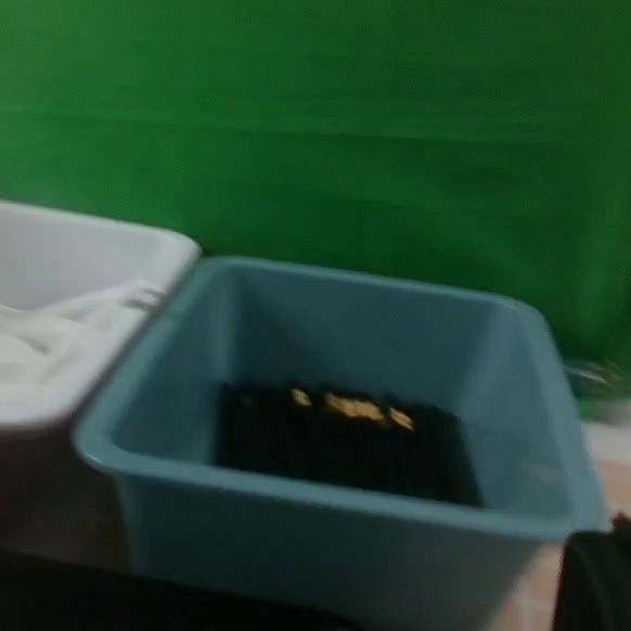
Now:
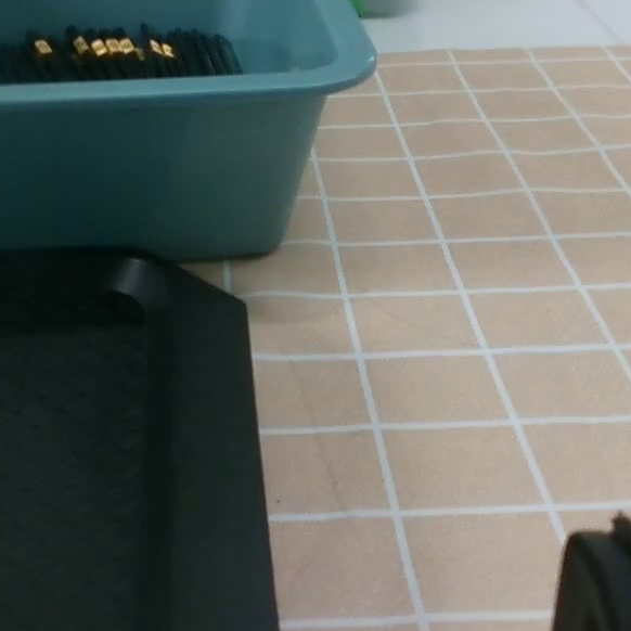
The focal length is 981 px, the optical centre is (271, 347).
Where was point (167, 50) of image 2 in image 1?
[407, 422]
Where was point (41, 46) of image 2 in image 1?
[299, 396]
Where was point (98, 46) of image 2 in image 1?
[348, 407]
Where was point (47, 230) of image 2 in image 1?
[277, 588]
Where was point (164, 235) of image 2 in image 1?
[375, 615]
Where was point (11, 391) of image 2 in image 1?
out of view
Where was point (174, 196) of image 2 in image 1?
[392, 588]
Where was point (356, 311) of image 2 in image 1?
out of view
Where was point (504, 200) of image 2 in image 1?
out of view
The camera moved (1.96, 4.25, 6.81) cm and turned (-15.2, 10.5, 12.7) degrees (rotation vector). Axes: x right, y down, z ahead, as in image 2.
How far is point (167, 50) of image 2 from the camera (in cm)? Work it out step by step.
Same point in image 1: (407, 422)
Lens distortion: small
Corrected for the turn = (407, 422) rotated by (15.2, -10.5, -12.7) degrees = (212, 149)
Shift in y = 149 - 50 = 99 px
Pixels from centre = 149 - 347 = -198 px
Depth = (focal length × move down - pixels from centre × move ahead) / shift = (981 × 4.25 - (-198) × 6.81) / 99 = (4169.25 - (-1348.38)) / 99 = 5517.63 / 99 = 55.7 cm
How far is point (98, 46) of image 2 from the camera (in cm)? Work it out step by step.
Same point in image 1: (348, 407)
Lens distortion: small
Corrected for the turn = (348, 407) rotated by (15.2, -10.5, -12.7) degrees = (150, 146)
Shift in y = 146 - 46 = 100 px
Pixels from centre = 146 - 347 = -201 px
Depth = (focal length × move down - pixels from centre × move ahead) / shift = (981 × 4.25 - (-201) × 6.81) / 100 = (4169.25 - (-1368.81)) / 100 = 5538.06 / 100 = 55.4 cm
